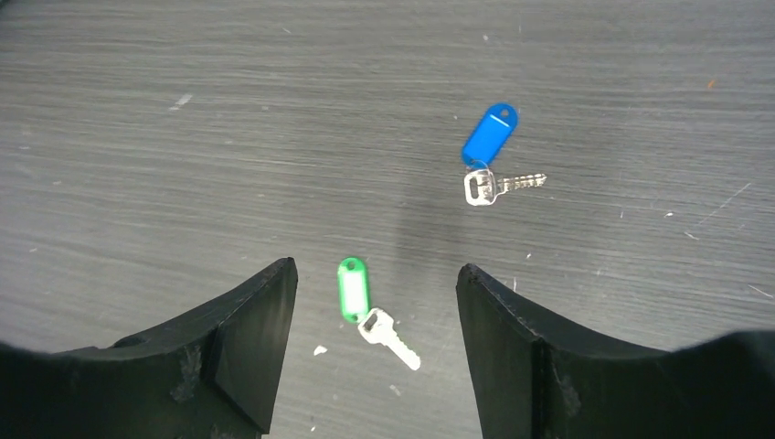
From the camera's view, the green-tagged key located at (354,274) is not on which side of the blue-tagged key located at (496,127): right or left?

right

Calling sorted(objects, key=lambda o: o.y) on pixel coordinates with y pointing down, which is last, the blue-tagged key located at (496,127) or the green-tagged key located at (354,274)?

the green-tagged key

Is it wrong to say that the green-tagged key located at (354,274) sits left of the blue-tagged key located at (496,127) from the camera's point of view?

no

